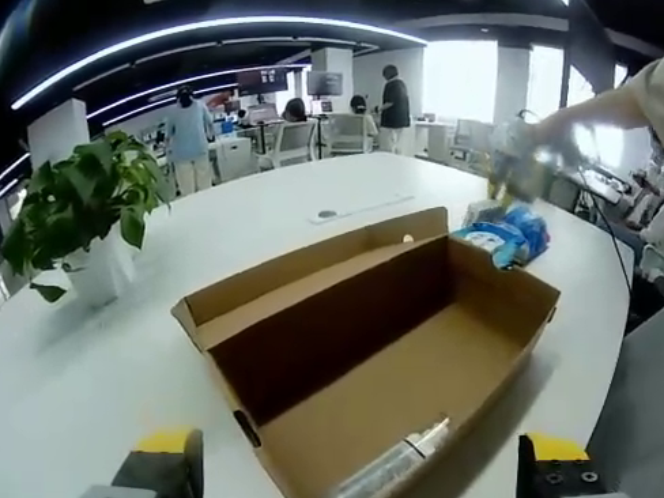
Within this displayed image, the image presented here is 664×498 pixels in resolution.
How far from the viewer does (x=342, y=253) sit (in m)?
0.430

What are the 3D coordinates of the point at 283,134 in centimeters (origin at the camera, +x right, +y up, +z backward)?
(-44.4, 104.3, -241.6)

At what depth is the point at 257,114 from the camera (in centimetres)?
302.6

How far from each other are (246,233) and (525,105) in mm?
4615

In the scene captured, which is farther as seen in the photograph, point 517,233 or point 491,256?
point 517,233

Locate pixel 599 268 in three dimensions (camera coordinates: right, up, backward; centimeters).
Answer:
(55.4, -0.7, -40.7)

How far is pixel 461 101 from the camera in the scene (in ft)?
13.407

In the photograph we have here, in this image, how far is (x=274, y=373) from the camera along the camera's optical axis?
0.759 feet

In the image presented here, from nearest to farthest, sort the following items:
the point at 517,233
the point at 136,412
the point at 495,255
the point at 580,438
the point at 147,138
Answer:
1. the point at 580,438
2. the point at 136,412
3. the point at 495,255
4. the point at 517,233
5. the point at 147,138

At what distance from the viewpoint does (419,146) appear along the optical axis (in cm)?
436.5

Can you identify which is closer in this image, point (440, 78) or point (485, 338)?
point (485, 338)

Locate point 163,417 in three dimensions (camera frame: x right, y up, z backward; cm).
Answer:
(-18.2, -16.0, -22.2)

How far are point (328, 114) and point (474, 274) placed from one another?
3.382m

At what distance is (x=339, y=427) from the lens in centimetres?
20.9

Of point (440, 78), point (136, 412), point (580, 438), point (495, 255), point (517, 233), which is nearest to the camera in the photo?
point (580, 438)

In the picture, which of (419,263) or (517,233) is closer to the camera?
(419,263)

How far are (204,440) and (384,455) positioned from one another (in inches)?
6.54

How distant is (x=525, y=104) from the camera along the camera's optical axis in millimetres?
3236

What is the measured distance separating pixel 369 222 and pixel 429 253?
0.917 feet

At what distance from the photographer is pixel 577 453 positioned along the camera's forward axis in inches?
2.08

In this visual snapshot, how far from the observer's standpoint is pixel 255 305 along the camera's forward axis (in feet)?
1.122

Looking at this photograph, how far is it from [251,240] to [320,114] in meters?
3.288

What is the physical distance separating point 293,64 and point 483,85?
4051 millimetres
